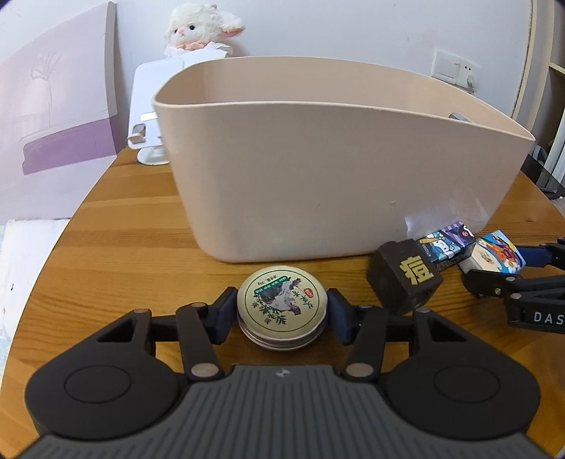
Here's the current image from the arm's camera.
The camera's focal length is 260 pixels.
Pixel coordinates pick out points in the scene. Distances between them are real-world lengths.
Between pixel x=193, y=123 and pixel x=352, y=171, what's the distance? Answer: Roughly 3.0 in.
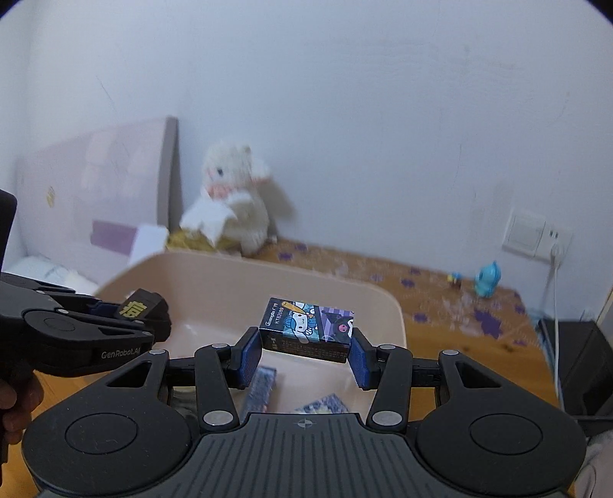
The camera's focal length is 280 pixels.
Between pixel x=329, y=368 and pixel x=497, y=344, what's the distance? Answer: Roughly 10.8 in.
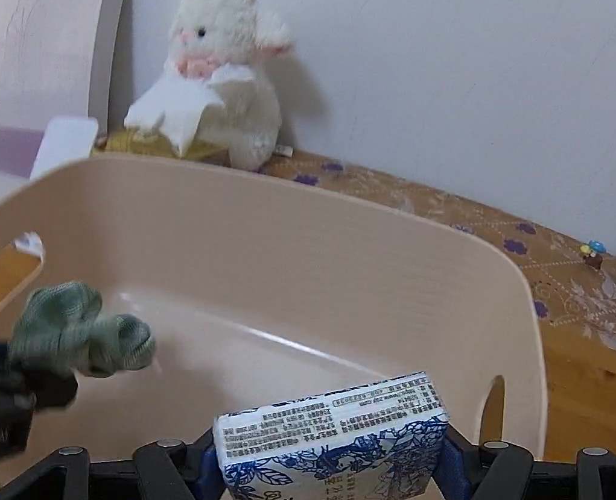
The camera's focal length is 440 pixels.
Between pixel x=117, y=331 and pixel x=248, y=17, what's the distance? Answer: Roughly 14.7 in.
